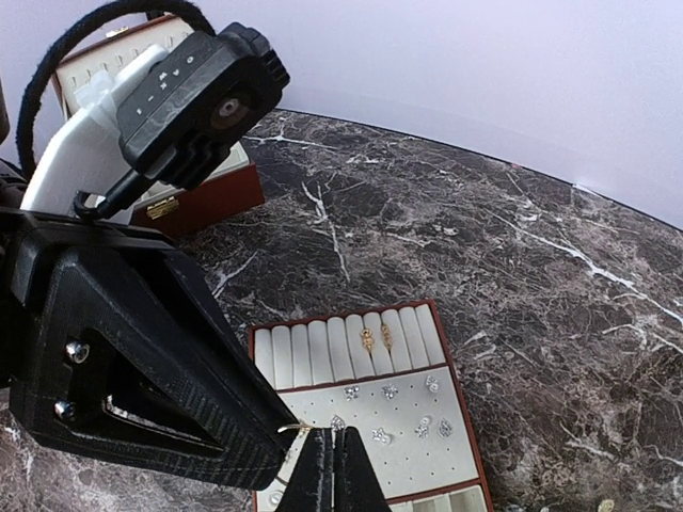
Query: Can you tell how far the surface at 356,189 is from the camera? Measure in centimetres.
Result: Somewhere near 44.0 cm.
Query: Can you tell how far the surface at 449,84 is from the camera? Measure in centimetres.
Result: Somewhere near 46.0 cm.
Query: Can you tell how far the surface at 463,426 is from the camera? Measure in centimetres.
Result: Somewhere near 22.5 cm.
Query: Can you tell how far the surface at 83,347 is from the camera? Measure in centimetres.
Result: Somewhere near 8.3 cm.
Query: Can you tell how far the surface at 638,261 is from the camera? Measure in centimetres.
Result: Somewhere near 32.3 cm.
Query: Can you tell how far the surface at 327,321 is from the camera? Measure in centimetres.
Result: Somewhere near 29.7 cm.
